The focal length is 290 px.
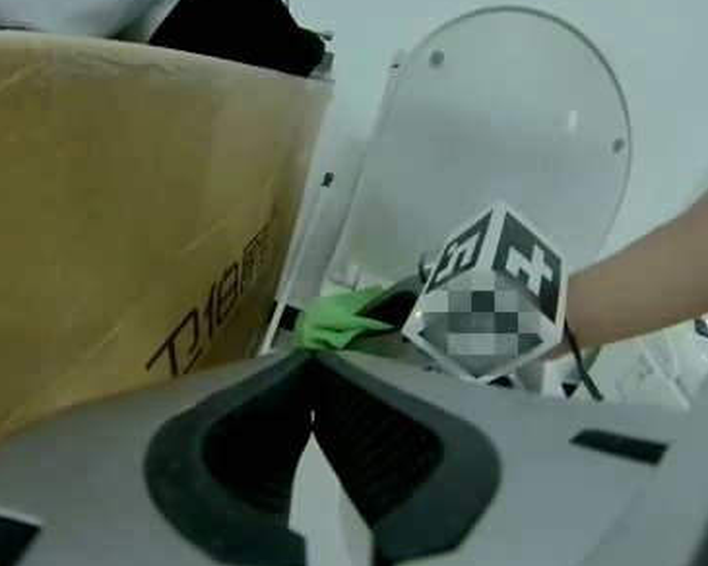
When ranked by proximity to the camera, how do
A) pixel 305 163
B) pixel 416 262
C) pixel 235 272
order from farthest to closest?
1. pixel 305 163
2. pixel 416 262
3. pixel 235 272

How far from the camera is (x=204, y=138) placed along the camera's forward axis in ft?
0.425

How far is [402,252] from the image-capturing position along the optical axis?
38.9 cm

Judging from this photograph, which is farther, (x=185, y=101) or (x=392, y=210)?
(x=392, y=210)

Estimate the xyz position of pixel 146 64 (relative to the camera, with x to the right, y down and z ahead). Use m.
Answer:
(-0.069, -0.070, 0.064)

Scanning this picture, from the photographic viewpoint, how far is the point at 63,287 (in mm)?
77

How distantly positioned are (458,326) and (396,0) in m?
0.552

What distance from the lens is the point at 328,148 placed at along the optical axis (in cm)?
53.4

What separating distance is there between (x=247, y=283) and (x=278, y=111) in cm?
22.5

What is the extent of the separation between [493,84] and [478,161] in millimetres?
93

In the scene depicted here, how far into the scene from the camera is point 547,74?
0.262 metres

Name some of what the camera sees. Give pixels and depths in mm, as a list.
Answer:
- lid (509, 125): 297 mm
- cloth (344, 318): 279 mm

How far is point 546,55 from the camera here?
0.250m

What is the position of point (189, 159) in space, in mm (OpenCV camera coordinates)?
(-85, -61, 125)

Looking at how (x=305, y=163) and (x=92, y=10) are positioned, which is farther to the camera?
(x=305, y=163)

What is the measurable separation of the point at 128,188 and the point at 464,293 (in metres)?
0.164

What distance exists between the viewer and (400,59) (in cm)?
27.7

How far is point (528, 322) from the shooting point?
0.149m
